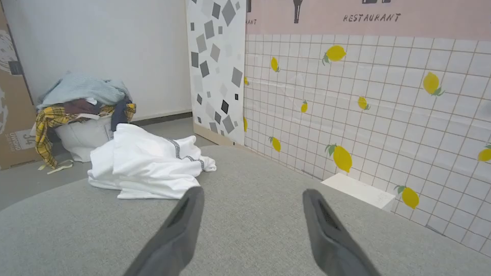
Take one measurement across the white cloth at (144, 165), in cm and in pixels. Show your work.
True size: about 17.5 cm
Edge pixels: (90, 155), (198, 175)
Size in pixels = sqrt((198 - 90)^2 + (175 - 155)^2) = 110 px
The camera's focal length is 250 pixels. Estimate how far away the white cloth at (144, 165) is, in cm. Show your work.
Distance from the camera = focal length * true size / size in pixels = 250 * 17.5 / 110 = 39.8 cm
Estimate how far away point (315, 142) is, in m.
1.03
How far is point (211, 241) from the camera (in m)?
0.31
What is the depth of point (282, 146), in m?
1.17
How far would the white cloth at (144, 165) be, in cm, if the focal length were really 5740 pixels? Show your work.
Distance from the camera = focal length * true size / size in pixels = 5740 * 17.5 / 110 = 913.2 cm
